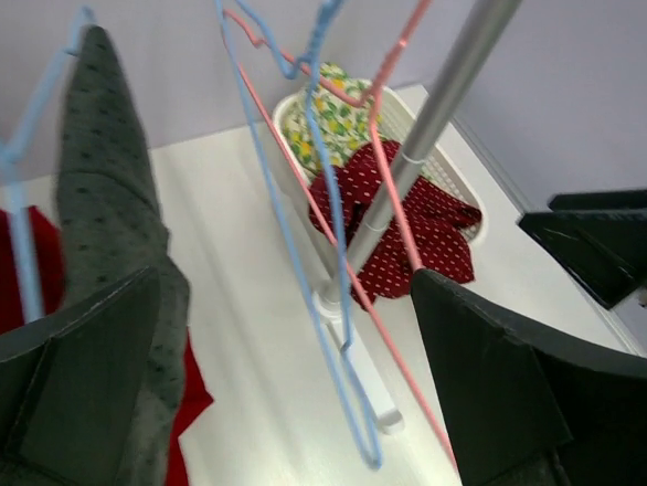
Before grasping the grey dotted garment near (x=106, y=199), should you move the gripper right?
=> no
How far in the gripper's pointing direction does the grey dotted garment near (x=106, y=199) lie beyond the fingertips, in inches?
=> approximately 4.5 inches
